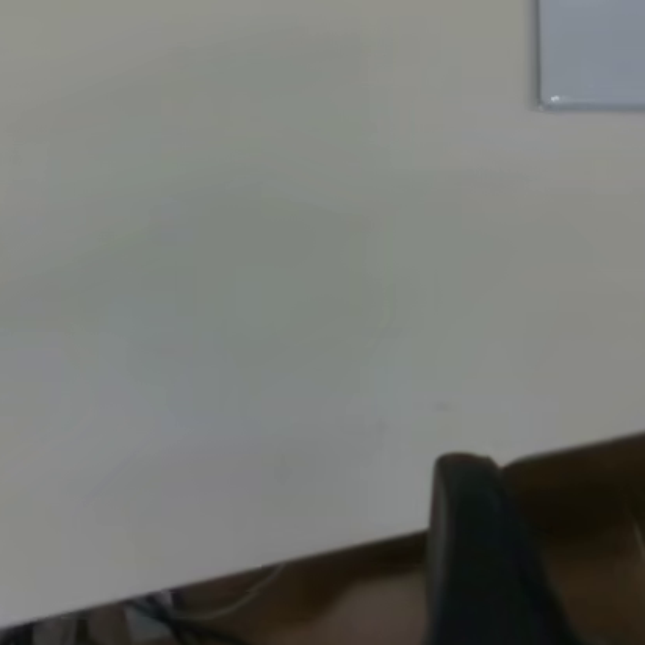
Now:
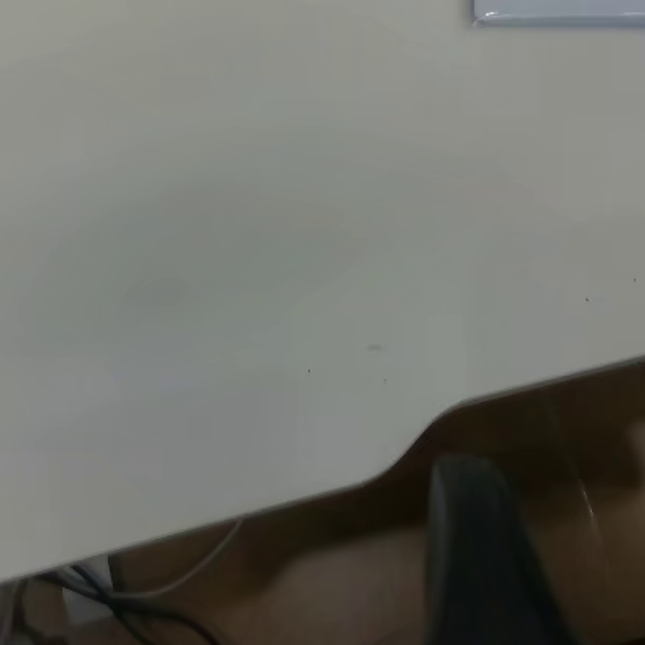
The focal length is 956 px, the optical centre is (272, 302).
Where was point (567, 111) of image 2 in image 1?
[627, 191]
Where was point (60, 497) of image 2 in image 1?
[155, 535]
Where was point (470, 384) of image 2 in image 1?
[531, 444]
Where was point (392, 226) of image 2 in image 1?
[461, 294]
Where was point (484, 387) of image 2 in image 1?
[545, 448]
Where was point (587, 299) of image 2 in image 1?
[643, 368]
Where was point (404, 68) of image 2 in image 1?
[475, 147]
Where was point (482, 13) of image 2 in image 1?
[548, 97]
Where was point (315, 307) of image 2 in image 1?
[388, 368]
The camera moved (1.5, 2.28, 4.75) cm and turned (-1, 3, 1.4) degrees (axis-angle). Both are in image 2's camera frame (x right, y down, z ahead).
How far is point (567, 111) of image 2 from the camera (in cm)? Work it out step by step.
Same point in image 1: (627, 191)
Lens distortion: small
Corrected for the turn = (627, 191) rotated by (1, -3, -1.4) degrees = (569, 168)
Disparity in y = 168 − 111 = 57 px
Pixels from centre = 168 − 302 = -134 px
Depth = (focal length × move down − pixels from centre × move ahead) / disparity = (956 × 2.28 − (-134) × 4.75) / 57 = (2179.68 − (-636.5)) / 57 = 2816.18 / 57 = 49.4 cm
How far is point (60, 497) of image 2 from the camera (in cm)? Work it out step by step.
Same point in image 1: (155, 535)
Lens distortion: small
Corrected for the turn = (155, 535) rotated by (1, -3, -1.4) degrees = (110, 523)
Disparity in x = 110 − 60 = 50 px
Pixels from centre = 110 − 272 = -162 px
Depth = (focal length × move right − pixels from centre × move ahead) / disparity = (956 × 1.5 − (-162) × 4.75) / 50 = (1434 − (-769.5)) / 50 = 2203.5 / 50 = 44.1 cm
